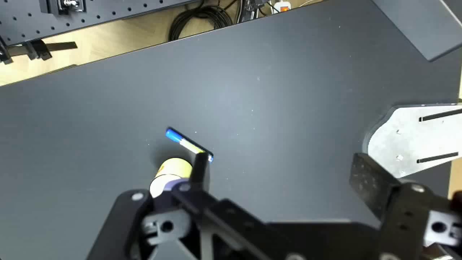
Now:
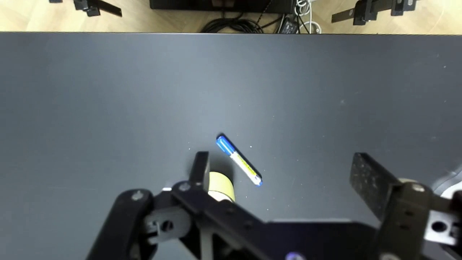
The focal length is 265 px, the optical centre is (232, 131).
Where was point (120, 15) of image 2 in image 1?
[75, 47]
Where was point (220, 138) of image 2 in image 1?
[168, 131]
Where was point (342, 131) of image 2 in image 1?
[267, 103]
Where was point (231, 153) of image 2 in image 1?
[180, 140]
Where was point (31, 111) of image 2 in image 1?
[25, 142]
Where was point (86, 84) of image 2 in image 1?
[55, 114]
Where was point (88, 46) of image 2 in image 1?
[47, 85]
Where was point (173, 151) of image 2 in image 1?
[136, 149]
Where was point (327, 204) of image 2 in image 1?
[275, 165]
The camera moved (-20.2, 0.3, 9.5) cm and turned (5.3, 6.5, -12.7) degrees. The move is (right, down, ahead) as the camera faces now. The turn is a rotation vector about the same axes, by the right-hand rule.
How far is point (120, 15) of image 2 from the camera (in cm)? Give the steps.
In image 1: (75, 47)
Lens distortion: small
Corrected for the turn = (75, 47) rotated by (-5.3, -6.5, 12.7) degrees = (59, 31)
Disparity in x = 59 - 120 = -61 px
Pixels from centre = 59 - 232 = -173 px
Depth = (focal length × move right - pixels from centre × move ahead) / disparity = (265 × (-20.2) - (-173) × 9.5) / (-61) = (-5353 - (-1643.5)) / (-61) = -3709.5 / (-61) = 60.8 cm
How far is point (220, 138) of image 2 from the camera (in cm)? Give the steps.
In image 1: (168, 131)
Lens distortion: small
Corrected for the turn = (168, 131) rotated by (-5.3, -6.5, 12.7) degrees = (134, 138)
Disparity in x = 134 - 220 = -86 px
Pixels from centre = 134 - 232 = -98 px
Depth = (focal length × move right - pixels from centre × move ahead) / disparity = (265 × (-20.2) - (-98) × 9.5) / (-86) = (-5353 - (-931)) / (-86) = -4422 / (-86) = 51.4 cm
